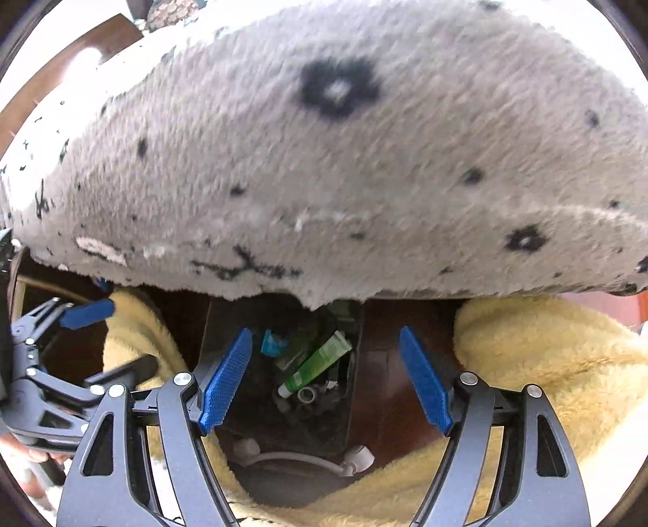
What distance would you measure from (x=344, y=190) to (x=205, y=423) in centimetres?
10.1

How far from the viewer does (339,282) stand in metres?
0.177

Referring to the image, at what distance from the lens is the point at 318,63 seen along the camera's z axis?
6.6cm

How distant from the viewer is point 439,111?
2.64 inches

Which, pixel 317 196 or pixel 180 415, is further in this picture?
pixel 317 196

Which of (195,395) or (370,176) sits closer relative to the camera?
(195,395)

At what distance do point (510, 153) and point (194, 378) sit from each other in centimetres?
14.4

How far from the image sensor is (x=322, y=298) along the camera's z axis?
0.188 m

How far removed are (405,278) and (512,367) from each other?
0.155 meters

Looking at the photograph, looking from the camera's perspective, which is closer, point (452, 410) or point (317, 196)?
point (452, 410)

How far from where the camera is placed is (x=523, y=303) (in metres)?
0.200

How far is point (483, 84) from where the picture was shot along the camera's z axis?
0.055 metres

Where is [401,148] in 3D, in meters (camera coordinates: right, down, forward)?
(0.028, -0.043, 0.081)

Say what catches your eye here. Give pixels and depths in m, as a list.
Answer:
- blue snack wrapper (271, 342): 0.427 m
- dark wooden floor (385, 364): 0.397 m
- grey spotted blanket (324, 162): 0.091 m
- dark green bottle (295, 352): 0.422 m
- dark bin (214, 324): 0.287 m
- green tube (317, 363): 0.409 m

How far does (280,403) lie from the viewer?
39.0 cm

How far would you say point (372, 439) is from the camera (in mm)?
363

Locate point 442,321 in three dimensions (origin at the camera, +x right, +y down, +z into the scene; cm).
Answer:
(20.6, 9.5, 39.2)

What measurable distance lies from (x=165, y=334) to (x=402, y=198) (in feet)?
1.637
